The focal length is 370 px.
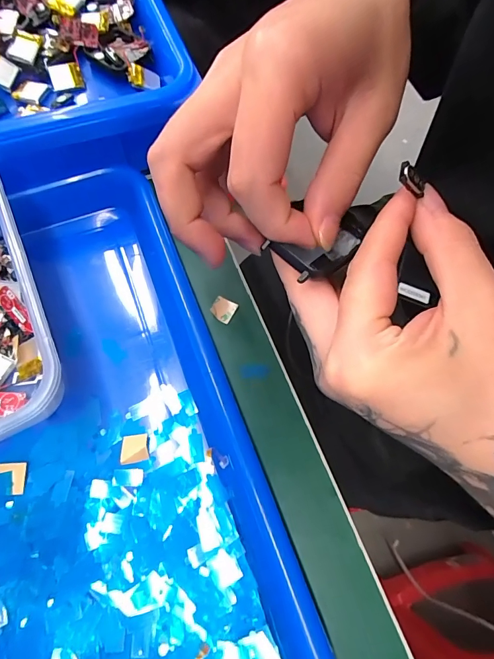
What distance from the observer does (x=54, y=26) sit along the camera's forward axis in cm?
25.6

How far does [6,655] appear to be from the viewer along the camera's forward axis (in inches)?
6.45

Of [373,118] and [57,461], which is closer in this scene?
[373,118]

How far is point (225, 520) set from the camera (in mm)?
191

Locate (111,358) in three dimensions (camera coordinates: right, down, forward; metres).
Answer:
(-0.082, 0.017, 0.221)

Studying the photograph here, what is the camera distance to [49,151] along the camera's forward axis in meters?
0.218

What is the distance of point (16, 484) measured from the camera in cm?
18.9

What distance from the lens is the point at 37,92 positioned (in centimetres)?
24.1

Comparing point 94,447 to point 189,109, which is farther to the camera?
point 94,447

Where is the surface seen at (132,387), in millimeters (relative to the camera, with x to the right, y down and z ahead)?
(-68, 33, 217)

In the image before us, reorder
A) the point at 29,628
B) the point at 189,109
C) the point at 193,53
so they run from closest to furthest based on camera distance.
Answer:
the point at 189,109 < the point at 29,628 < the point at 193,53

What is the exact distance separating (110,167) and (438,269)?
0.704 feet

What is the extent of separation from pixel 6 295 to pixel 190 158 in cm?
14.4

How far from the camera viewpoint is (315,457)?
21.4 cm

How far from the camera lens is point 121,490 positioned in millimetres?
194

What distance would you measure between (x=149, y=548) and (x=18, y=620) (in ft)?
0.207

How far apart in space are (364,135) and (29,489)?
9.07 inches

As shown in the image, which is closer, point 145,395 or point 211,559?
point 211,559

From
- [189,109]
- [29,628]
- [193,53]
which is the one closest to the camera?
[189,109]

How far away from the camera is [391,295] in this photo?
5.52 inches

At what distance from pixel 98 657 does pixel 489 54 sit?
382 millimetres

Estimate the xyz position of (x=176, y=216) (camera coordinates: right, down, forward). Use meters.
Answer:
(-0.029, -0.047, 0.147)

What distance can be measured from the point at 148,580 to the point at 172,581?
1.1 centimetres
